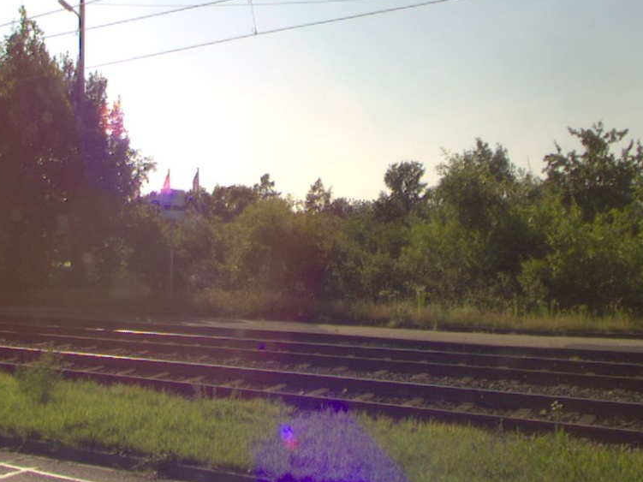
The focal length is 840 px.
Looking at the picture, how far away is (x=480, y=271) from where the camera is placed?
24.3m

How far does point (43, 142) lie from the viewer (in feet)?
93.4

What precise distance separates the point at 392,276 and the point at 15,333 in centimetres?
1146

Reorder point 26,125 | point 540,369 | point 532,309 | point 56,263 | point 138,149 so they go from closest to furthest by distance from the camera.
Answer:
point 540,369, point 532,309, point 26,125, point 138,149, point 56,263

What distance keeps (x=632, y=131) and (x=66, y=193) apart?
25029 mm

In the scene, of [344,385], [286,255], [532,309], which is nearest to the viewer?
[344,385]

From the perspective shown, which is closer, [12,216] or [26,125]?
[26,125]

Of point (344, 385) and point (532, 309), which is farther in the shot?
point (532, 309)

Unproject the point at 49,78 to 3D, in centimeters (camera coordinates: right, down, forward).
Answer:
(-983, -565, 2938)

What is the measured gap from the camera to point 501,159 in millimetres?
76684

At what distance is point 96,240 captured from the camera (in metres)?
28.4

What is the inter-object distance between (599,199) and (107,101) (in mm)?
21234

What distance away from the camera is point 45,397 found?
8319 millimetres

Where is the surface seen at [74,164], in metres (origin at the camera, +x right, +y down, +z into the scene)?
(-8.70, -2.58, 28.81)

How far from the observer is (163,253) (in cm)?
2751

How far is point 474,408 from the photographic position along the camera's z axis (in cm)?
1000

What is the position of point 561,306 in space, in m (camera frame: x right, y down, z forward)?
(5.75, 1.55, 21.40)

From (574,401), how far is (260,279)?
15923 mm

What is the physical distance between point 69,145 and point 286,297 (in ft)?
32.8

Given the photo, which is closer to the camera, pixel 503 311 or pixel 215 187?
pixel 503 311

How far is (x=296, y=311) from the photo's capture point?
76.8ft

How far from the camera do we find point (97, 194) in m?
29.2

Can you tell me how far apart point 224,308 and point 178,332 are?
21.2ft
